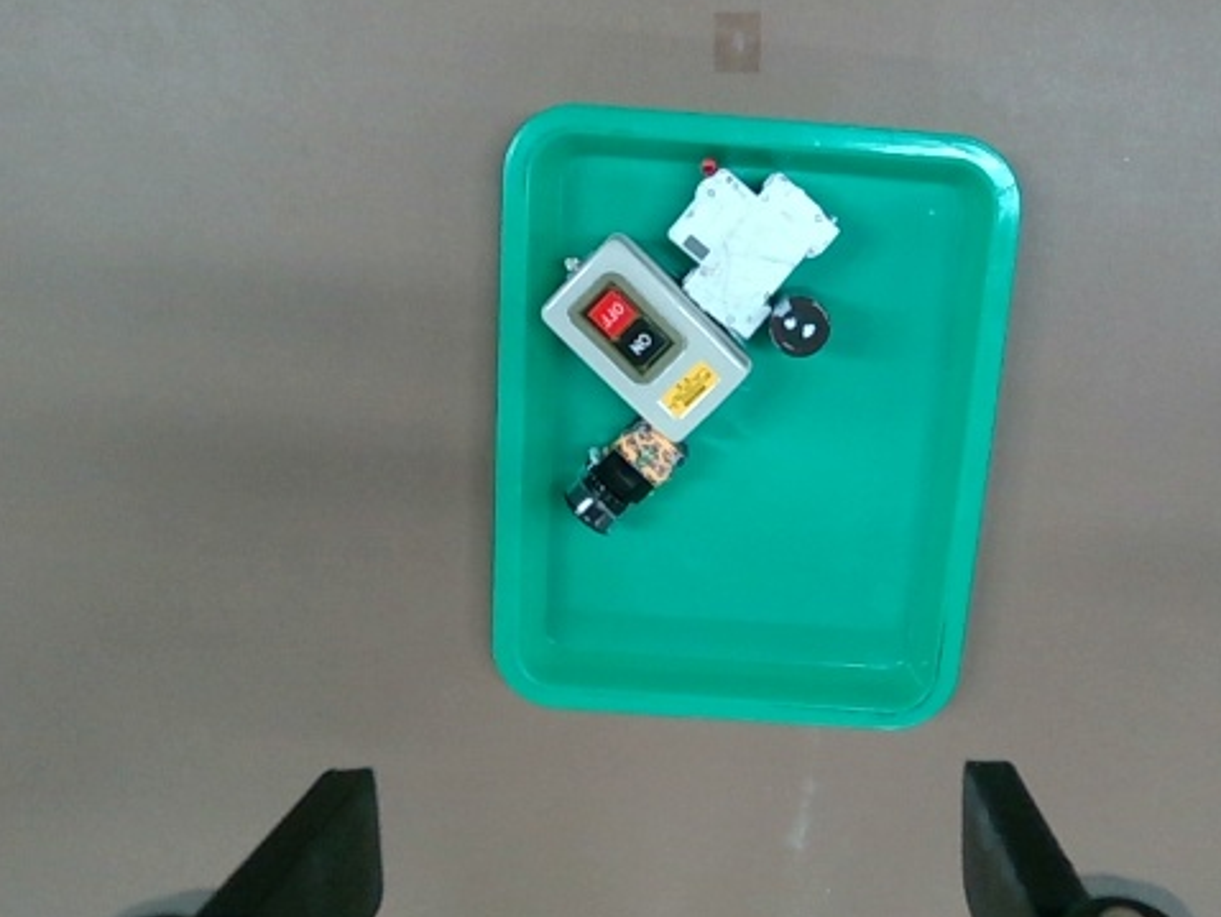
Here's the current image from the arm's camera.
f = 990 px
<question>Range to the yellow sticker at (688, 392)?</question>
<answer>49.9 centimetres</answer>
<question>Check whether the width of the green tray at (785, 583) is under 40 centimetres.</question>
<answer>yes</answer>
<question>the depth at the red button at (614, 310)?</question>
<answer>48.7 centimetres</answer>
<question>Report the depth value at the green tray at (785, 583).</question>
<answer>57.7 centimetres</answer>
